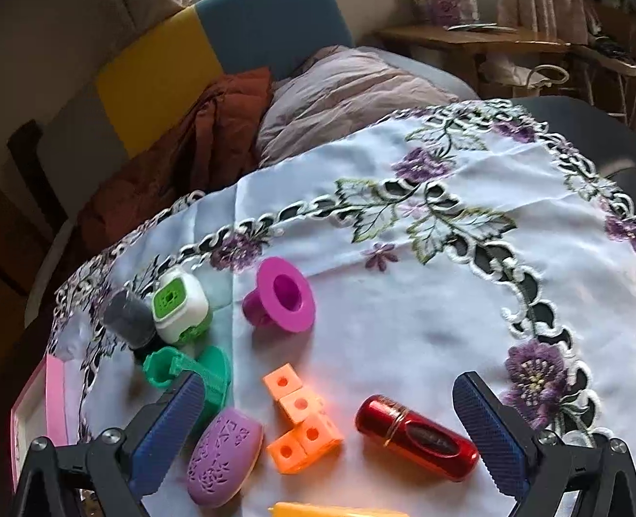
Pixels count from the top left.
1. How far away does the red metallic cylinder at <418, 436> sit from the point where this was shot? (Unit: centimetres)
Roughly 12.2 cm.
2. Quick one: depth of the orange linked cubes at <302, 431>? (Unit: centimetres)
The depth is 14.5 cm.
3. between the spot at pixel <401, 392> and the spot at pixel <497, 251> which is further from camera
The spot at pixel <497, 251> is the more distant one.
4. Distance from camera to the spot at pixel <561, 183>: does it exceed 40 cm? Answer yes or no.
No
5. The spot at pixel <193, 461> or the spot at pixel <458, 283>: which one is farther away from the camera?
the spot at pixel <458, 283>
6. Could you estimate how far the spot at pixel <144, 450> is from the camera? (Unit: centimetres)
The spot at pixel <144, 450> sits about 5.9 cm away.
